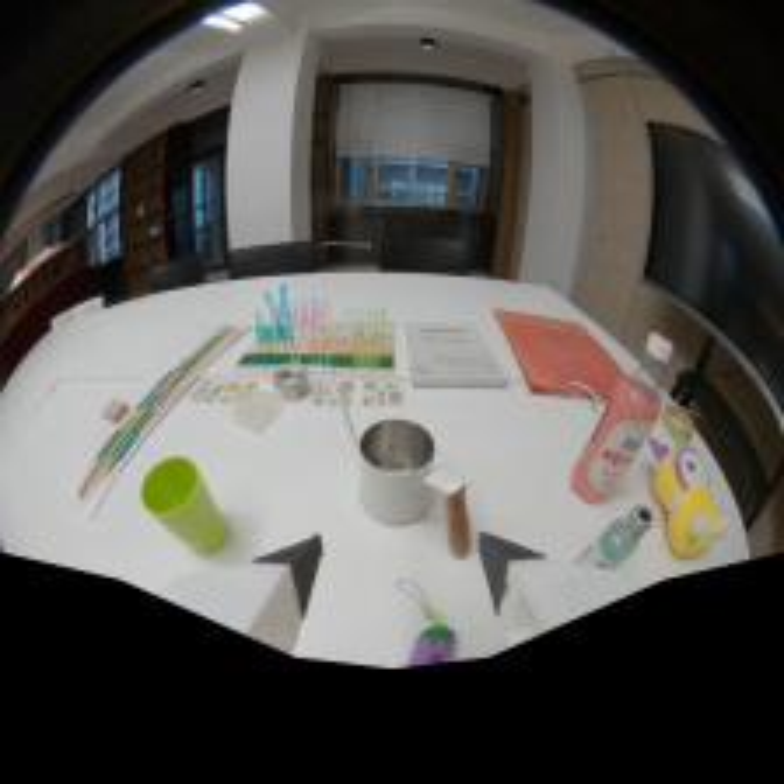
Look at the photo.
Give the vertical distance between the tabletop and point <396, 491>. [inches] Its height is 2.5 inches.
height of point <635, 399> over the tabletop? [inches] Its height is 6.2 inches.
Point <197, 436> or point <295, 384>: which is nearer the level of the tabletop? It's point <197, 436>.
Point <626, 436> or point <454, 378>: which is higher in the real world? It's point <626, 436>.
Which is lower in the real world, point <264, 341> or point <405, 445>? It's point <264, 341>.
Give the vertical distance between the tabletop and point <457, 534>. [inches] Its height is 1.6 inches.
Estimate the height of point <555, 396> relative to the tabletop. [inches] Its height is 0.0 inches.
